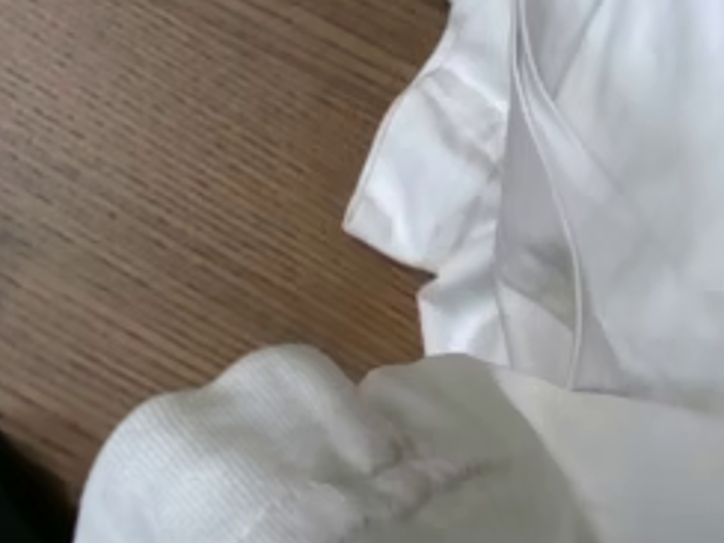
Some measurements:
Q1. Let me know the depth of the surface at (499, 158). (in mm)
A1. 212 mm

Q2. 400 mm: is the surface at (363, 158) farther than that from the camera?
A2. no

Q3. What depth would a depth sensor at the camera report for the surface at (292, 301) in mm?
A3. 220 mm

Q4. Depth to the surface at (40, 241), please. (in mm)
A4. 220 mm

Q5. depth of the surface at (722, 170)
(in mm)
A5. 219 mm

